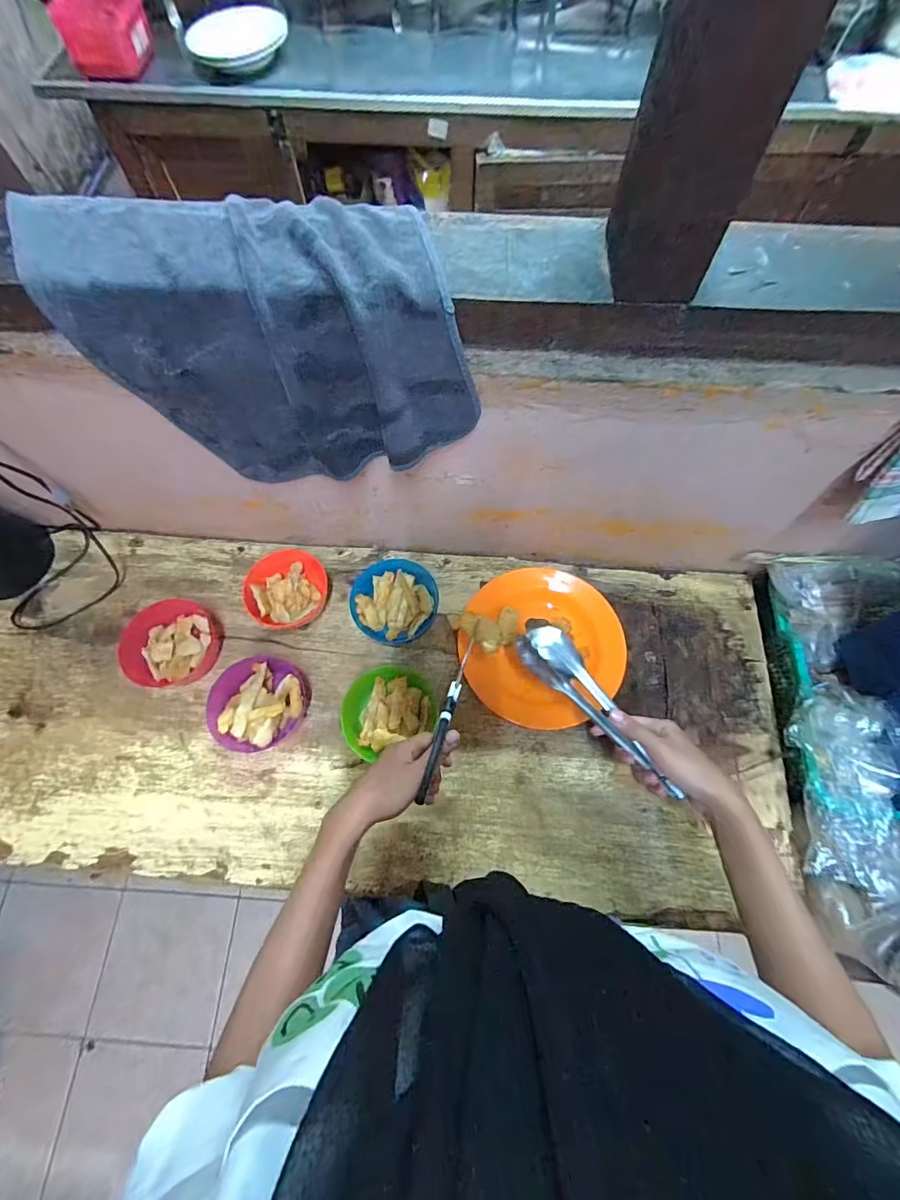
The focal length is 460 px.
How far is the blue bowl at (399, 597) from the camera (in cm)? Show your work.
Edges: (348, 602), (439, 602)
Actual size ~ 12.6 cm
Size in pixels = 439 - 348 = 91 px
Distance = focal length * actual size / size in pixels = 460 * 12.6 / 91 = 63.7 cm
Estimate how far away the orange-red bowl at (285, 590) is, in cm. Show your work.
Edges: (241, 590), (329, 590)
Actual size ~ 12.0 cm
Size in pixels = 329 - 241 = 88 px
Distance = focal length * actual size / size in pixels = 460 * 12.0 / 88 = 62.7 cm
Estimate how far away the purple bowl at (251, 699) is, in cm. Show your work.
Edges: (205, 705), (309, 704)
Actual size ~ 13.1 cm
Size in pixels = sqrt((309 - 205)**2 + (705 - 704)**2) = 104 px
Distance = focal length * actual size / size in pixels = 460 * 13.1 / 104 = 57.9 cm
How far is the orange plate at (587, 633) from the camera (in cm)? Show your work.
Edges: (548, 567), (548, 732)
Actual size ~ 21.9 cm
Size in pixels = 732 - 567 = 165 px
Distance = focal length * actual size / size in pixels = 460 * 21.9 / 165 = 61.1 cm
